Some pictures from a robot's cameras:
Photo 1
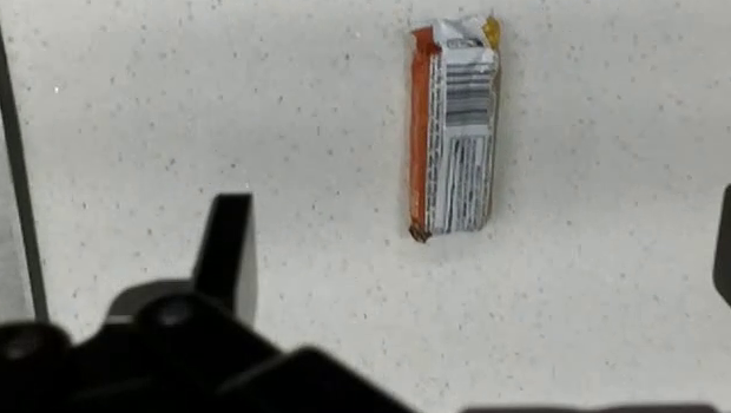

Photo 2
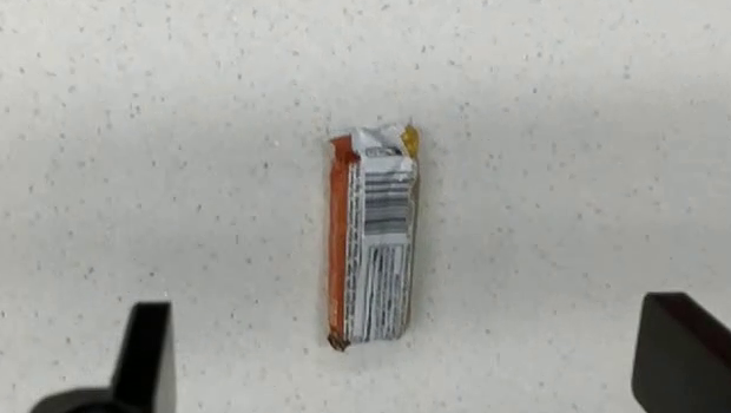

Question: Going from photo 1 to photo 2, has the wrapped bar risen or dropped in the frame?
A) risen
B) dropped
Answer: B

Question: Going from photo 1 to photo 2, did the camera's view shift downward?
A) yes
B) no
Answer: B

